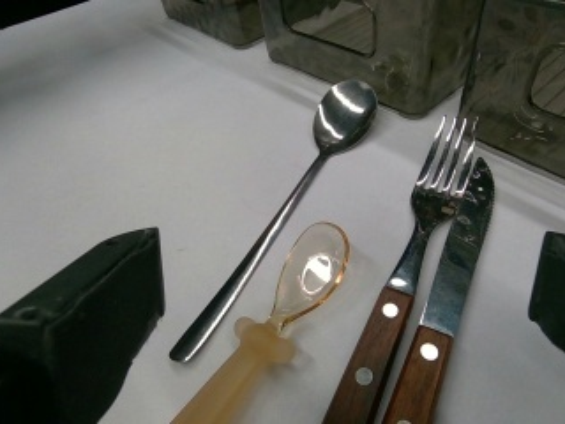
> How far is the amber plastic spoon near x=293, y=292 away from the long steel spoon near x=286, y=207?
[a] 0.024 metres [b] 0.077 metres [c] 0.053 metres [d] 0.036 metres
c
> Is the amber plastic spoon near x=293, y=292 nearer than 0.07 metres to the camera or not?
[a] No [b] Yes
a
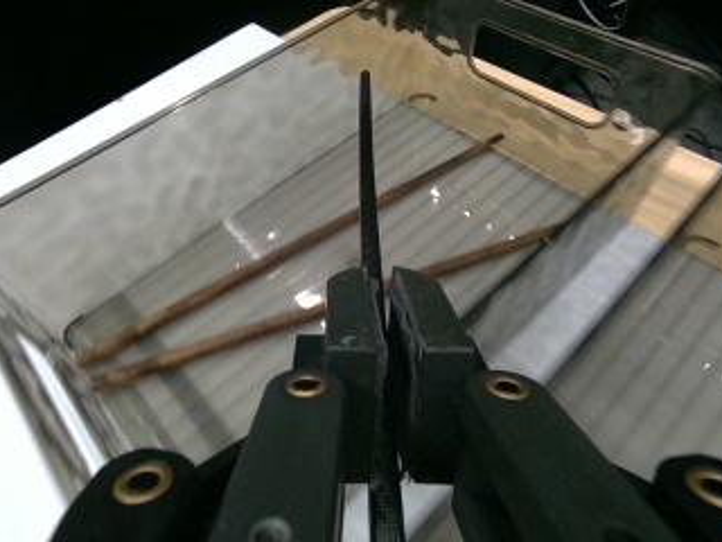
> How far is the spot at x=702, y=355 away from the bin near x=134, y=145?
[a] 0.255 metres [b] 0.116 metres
a
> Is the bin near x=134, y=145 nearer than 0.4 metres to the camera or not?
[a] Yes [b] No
a
